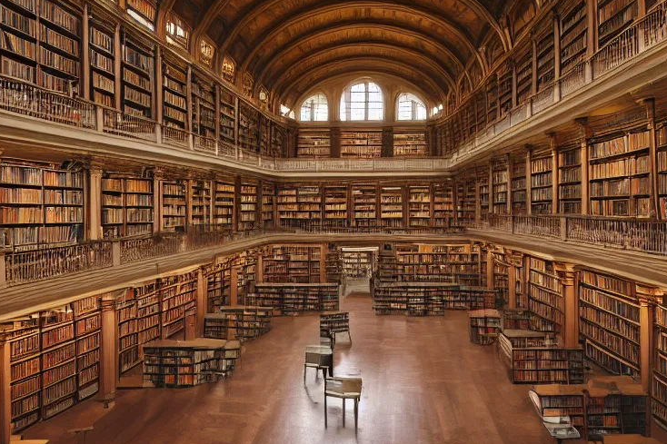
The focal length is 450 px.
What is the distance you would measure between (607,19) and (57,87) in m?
8.21

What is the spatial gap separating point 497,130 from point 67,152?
28.6ft

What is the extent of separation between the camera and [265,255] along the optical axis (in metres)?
14.4

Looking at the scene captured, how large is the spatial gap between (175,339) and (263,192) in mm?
6554

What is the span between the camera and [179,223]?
33.9 feet

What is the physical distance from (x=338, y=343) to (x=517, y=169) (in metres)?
5.64

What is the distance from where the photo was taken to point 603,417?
5266 mm

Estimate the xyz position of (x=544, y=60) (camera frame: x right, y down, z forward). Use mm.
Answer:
(4189, -3209, 9038)

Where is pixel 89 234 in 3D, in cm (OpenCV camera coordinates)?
(-372, 19, 685)

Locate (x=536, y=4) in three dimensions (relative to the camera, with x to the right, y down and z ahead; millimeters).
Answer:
(4171, -4481, 9362)

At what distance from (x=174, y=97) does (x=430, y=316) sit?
312 inches

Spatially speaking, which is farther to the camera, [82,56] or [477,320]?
[477,320]

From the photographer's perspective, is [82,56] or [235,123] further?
[235,123]

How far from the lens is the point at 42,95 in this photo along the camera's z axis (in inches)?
231

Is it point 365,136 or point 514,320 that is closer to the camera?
point 514,320

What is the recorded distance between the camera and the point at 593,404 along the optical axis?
17.2ft

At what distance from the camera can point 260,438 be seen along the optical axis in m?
5.19

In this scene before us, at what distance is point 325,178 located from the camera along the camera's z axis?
50.2ft

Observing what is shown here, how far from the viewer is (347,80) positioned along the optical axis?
18323mm

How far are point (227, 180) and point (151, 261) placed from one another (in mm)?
5266

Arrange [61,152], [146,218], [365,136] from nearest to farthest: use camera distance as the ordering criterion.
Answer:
[61,152]
[146,218]
[365,136]

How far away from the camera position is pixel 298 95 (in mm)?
18281

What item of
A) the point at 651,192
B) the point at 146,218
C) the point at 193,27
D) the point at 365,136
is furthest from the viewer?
the point at 365,136
